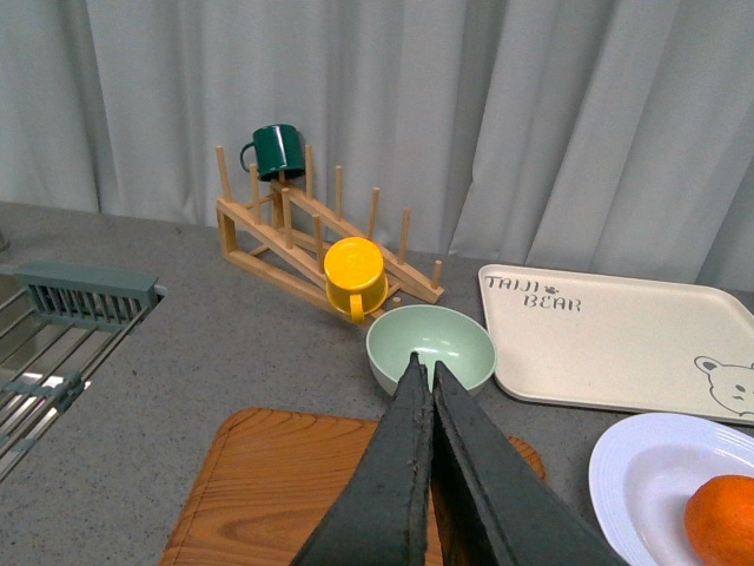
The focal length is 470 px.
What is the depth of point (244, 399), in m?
0.479
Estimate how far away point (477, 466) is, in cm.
6.9
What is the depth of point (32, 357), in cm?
55.4
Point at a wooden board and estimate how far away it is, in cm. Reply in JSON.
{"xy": [284, 484], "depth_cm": 39.2}
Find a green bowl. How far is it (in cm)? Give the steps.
Position in the image: (468, 344)
Edges: (366, 349), (494, 349)
Size in the image = 494 - 366 = 128 px
Physical size: about 13.4 cm
Depth = focal length * physical size / size in the image = 470 * 13.4 / 128 = 49.2 cm
